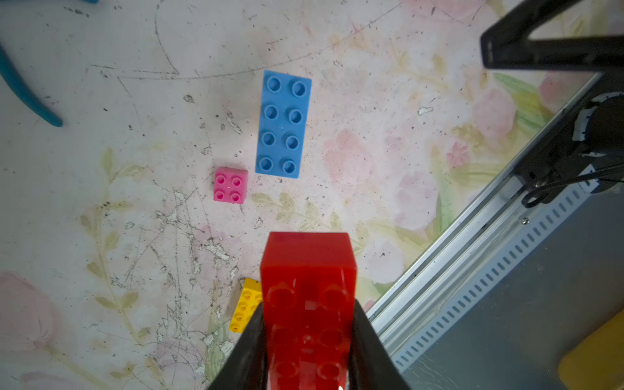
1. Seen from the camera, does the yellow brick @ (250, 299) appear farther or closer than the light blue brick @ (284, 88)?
Farther.
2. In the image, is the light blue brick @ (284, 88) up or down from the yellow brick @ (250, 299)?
Up.
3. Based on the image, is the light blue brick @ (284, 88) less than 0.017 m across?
No.
